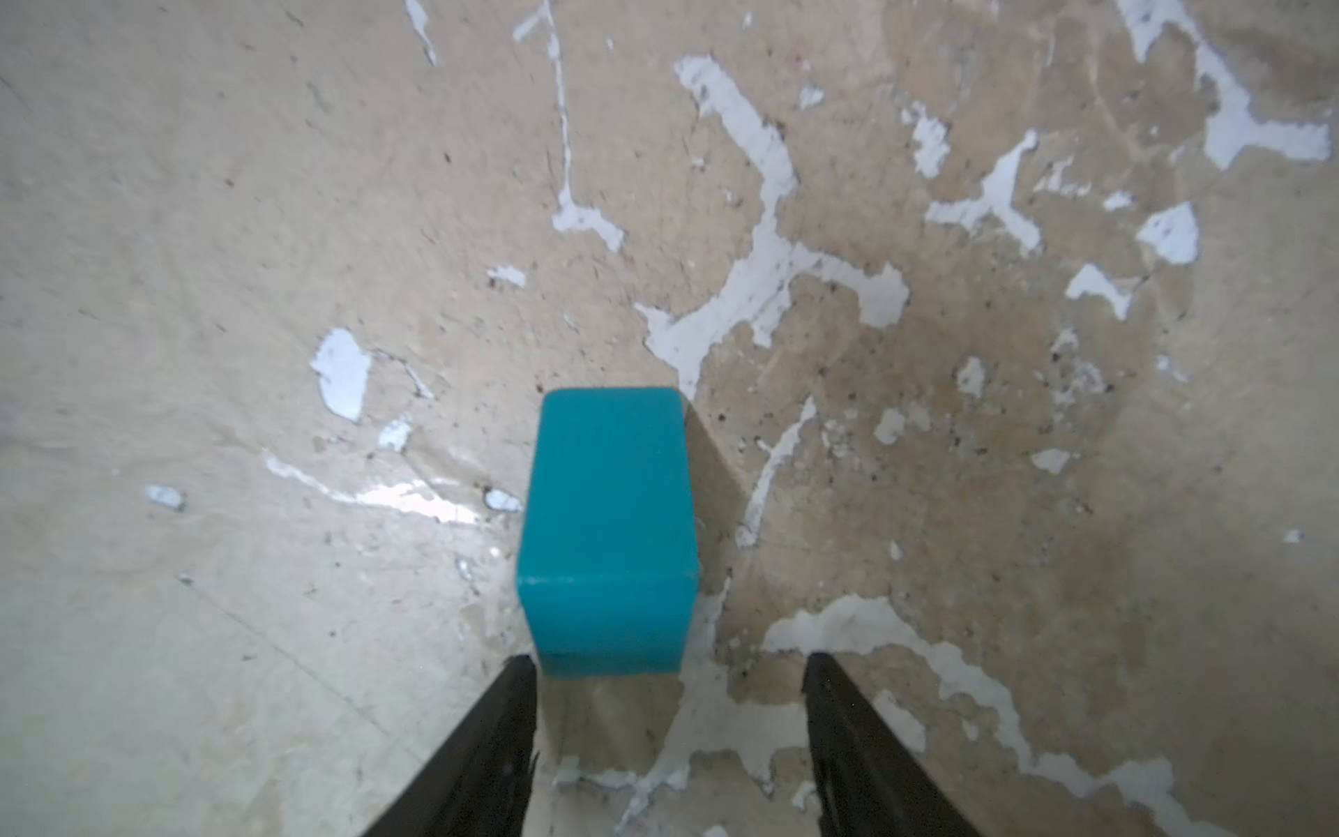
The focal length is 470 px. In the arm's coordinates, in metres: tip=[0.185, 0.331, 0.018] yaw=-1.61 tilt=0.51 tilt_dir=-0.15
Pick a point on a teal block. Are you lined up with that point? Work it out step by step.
Teal block: at (609, 522)
Where the gripper would land: (661, 674)
Offset right in the picture ≈ -0.009 m
Offset up in the picture ≈ 0.033 m
Picture right, in the arm's axes = (cos(yaw), sin(yaw)) = (cos(-1.61), sin(-1.61)) = (-0.039, -0.999)
Picture up, in the arm's axes = (-sin(yaw), cos(yaw)) = (0.999, -0.039)
Move = offset right · picture right + offset up · picture up = -0.009 · (-0.039, -0.999) + 0.033 · (0.999, -0.039) = (0.033, 0.008) m
Target = tip + move = (0.185, 0.331) + (0.033, 0.008) = (0.218, 0.339) m
Length of the move = √(0.033² + 0.008²) = 0.034 m
Lined up (within 0.02 m)? 0.034 ≥ 0.02, so no
